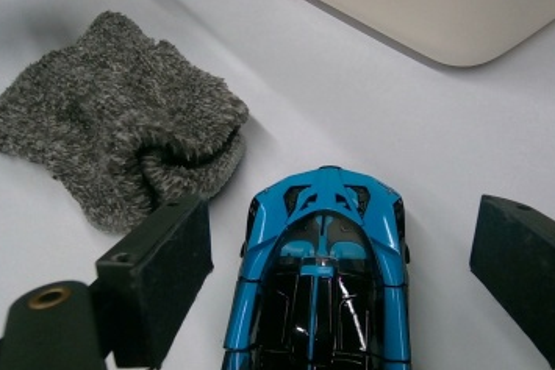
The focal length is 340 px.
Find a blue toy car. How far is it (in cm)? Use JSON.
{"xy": [321, 280], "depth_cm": 12.1}
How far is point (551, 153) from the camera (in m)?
0.18
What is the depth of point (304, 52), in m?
0.26
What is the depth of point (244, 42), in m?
0.27
